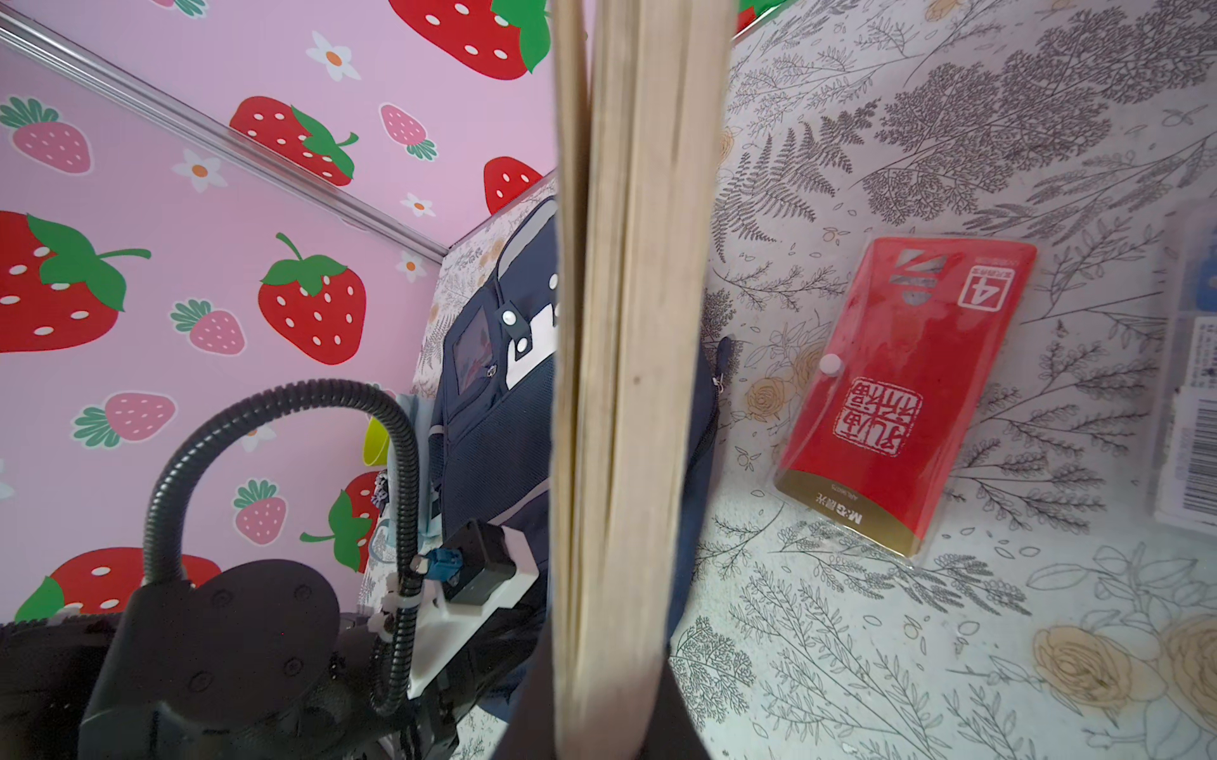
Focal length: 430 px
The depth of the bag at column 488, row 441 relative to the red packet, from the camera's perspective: farther.
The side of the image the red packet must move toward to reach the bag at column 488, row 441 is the left.
